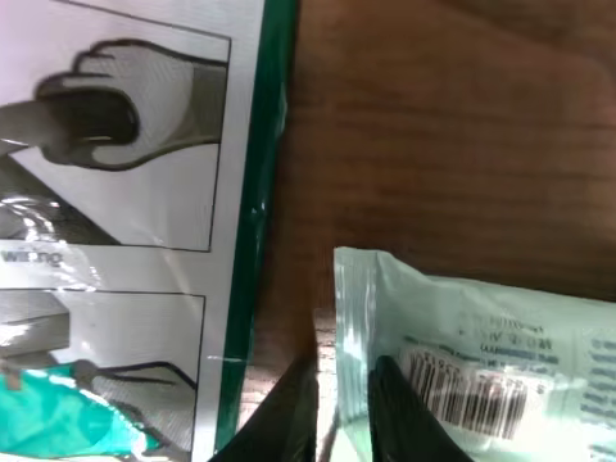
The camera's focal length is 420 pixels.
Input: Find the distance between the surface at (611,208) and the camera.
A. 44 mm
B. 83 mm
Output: B
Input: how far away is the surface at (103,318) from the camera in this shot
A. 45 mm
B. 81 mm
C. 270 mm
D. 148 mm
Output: B
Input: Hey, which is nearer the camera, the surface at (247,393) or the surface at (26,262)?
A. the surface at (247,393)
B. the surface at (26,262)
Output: B
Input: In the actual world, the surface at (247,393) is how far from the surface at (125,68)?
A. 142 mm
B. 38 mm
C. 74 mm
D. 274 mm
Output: C
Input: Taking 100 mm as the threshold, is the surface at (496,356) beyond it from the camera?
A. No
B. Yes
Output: A
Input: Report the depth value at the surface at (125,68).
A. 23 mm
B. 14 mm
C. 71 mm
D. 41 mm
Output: C
